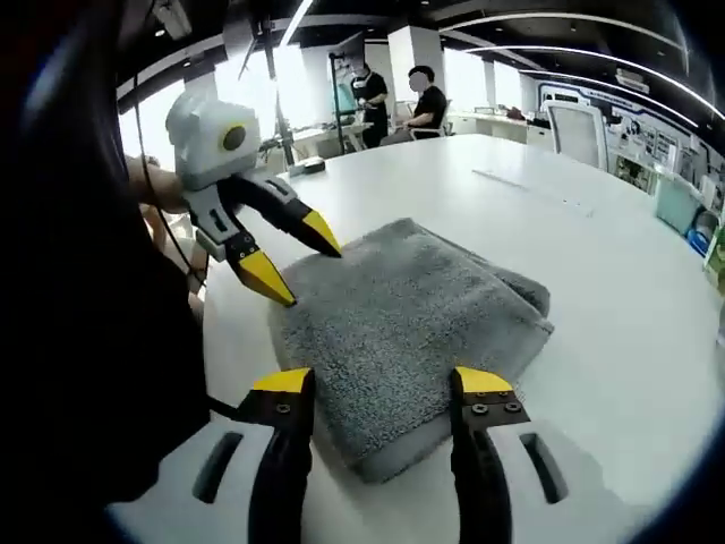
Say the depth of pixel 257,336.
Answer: Close to 19.4 cm.
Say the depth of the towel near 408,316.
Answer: Close to 14.9 cm.
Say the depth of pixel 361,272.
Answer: Close to 18.9 cm.
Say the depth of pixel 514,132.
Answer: Close to 236.9 cm.
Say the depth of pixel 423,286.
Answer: Close to 16.8 cm.
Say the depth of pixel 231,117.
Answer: Close to 13.4 cm.
